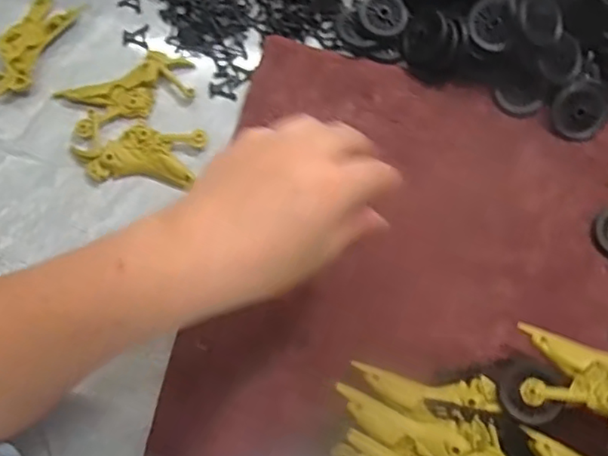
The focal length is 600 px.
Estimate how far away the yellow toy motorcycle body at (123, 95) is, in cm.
45.5
